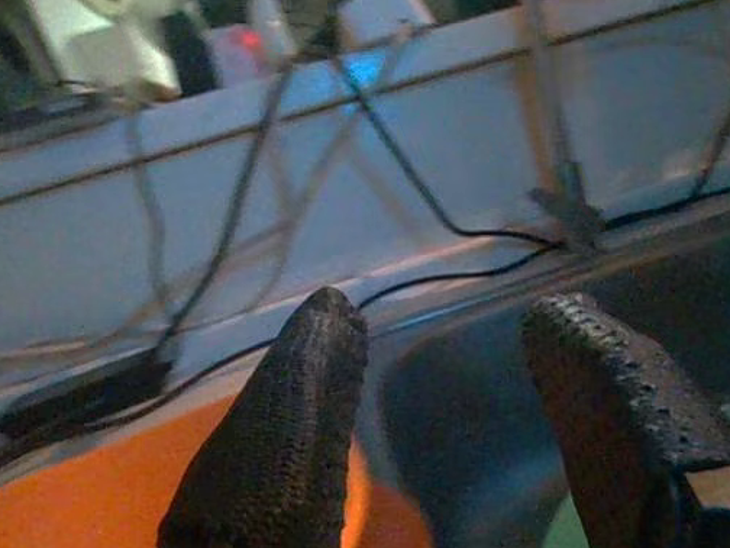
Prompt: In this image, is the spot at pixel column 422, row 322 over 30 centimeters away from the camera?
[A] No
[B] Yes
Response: B

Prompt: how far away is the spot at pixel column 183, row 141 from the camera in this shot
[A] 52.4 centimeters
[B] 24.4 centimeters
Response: A

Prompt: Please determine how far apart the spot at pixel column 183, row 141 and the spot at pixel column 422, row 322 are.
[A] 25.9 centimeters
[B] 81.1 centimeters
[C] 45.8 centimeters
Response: A

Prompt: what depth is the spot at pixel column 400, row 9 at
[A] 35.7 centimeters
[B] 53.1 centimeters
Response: B

